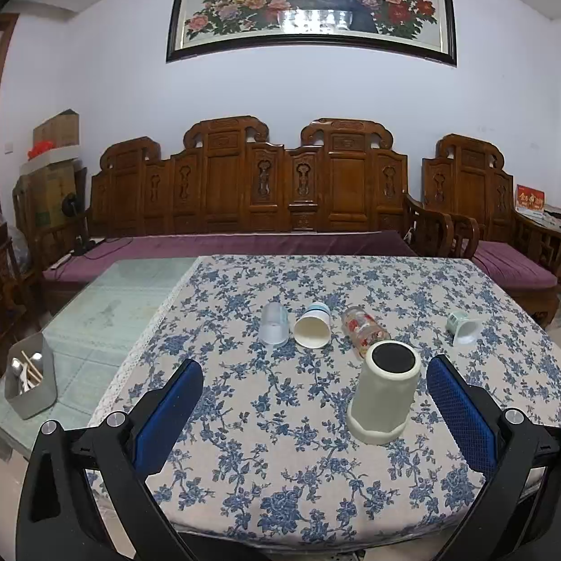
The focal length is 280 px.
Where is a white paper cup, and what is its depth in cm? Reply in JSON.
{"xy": [312, 329], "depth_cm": 51.2}
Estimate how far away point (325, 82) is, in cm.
129.8
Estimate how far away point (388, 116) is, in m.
1.382
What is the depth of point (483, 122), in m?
1.347
